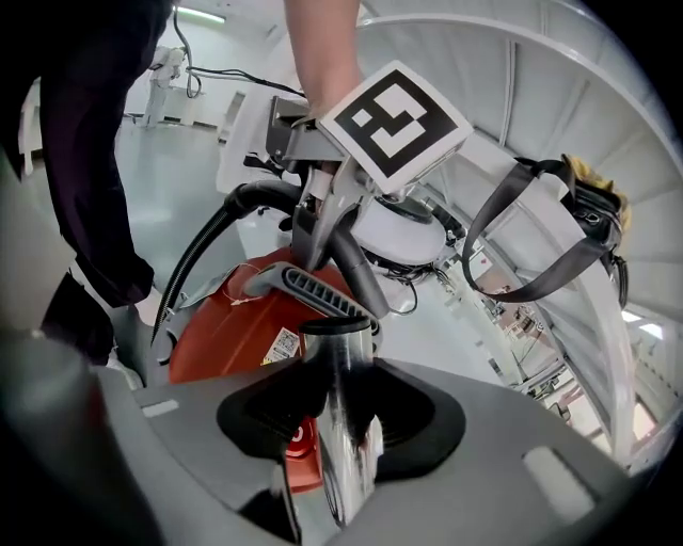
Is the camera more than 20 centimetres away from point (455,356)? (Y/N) Y.
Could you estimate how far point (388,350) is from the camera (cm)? Maybe 30.7 centimetres.
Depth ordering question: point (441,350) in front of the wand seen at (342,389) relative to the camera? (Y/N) N.
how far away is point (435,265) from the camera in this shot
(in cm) It's roughly 46.4 centimetres from the lens.
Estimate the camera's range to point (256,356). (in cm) I'd say 11.0 centimetres.
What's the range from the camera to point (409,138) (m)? I'd estimate 0.067 metres.
